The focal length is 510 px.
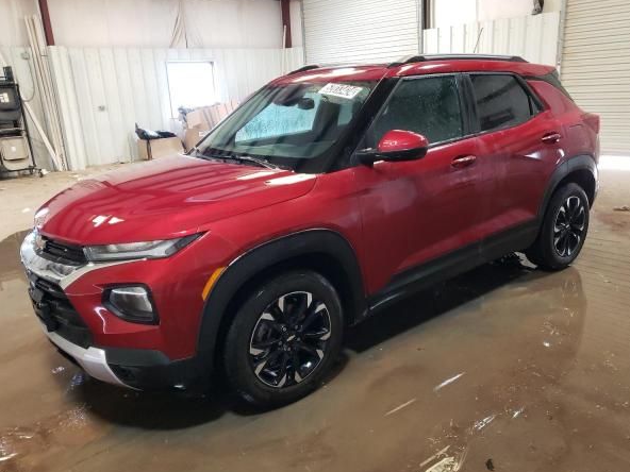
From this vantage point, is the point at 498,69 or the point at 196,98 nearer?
the point at 498,69

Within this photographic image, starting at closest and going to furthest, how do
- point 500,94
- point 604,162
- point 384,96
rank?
point 384,96
point 500,94
point 604,162

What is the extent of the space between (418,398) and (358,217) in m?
0.91

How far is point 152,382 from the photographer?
202 cm

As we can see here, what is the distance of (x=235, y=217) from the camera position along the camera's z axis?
2065mm

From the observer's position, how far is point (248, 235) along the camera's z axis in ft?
6.78

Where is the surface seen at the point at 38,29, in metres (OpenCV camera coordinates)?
(-5.01, -3.76, 9.26)

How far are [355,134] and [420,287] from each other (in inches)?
37.3

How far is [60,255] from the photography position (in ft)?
7.09

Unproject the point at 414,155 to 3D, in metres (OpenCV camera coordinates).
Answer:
(0.47, -0.38, 2.38)

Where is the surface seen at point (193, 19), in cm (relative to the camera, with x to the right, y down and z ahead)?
(-269, -479, 1121)

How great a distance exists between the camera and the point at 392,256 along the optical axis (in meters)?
2.63

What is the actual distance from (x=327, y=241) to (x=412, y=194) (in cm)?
60

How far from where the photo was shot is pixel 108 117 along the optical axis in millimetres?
10333

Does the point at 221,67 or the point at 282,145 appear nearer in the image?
the point at 282,145

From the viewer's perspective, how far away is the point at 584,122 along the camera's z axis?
363 centimetres

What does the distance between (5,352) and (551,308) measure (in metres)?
3.40

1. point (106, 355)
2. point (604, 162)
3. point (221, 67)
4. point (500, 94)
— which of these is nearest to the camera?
point (106, 355)

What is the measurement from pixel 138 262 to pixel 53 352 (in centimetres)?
153

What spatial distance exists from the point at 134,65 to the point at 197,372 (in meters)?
9.84

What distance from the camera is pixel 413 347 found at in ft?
9.50

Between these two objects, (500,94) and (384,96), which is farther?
(500,94)

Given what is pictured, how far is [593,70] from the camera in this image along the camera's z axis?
7930 millimetres
